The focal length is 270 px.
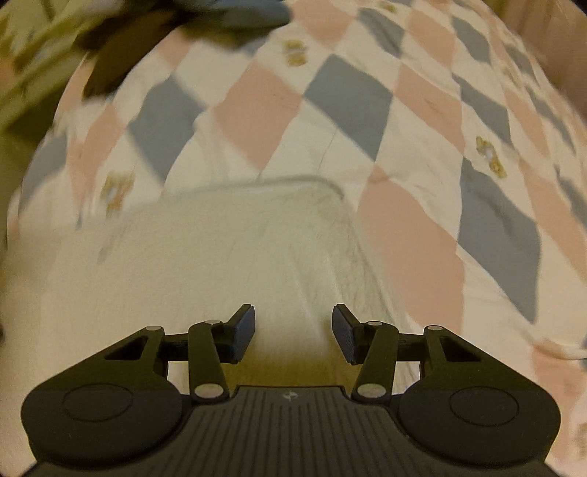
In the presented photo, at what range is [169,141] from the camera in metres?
0.312

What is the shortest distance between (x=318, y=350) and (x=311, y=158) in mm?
217

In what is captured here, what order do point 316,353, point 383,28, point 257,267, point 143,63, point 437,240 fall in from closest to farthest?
point 316,353
point 257,267
point 437,240
point 143,63
point 383,28

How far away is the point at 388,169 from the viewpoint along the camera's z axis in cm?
30.7

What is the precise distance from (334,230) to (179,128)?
251 millimetres

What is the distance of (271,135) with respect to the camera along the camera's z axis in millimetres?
325

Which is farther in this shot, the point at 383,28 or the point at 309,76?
the point at 383,28

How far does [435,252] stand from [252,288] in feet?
0.598

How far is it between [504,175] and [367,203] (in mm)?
228

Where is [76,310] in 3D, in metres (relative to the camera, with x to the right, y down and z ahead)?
(-0.202, 0.057, 0.194)

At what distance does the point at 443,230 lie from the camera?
0.885 ft

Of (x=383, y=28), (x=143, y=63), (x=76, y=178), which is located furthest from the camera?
(x=383, y=28)

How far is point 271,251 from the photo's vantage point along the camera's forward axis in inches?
8.92

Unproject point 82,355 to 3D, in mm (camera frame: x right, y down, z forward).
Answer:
(-188, 94, 179)

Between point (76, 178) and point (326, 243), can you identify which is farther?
point (76, 178)

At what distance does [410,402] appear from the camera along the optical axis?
51 millimetres

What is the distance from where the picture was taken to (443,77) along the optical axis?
1.264ft

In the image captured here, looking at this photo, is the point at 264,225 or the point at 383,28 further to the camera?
the point at 383,28

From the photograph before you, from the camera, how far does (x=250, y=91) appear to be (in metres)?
0.353

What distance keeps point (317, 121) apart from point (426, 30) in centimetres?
44.0

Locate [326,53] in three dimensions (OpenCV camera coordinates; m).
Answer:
(0.056, -0.333, 0.379)

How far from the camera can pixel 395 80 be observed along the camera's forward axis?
365 mm

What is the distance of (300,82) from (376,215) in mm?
240
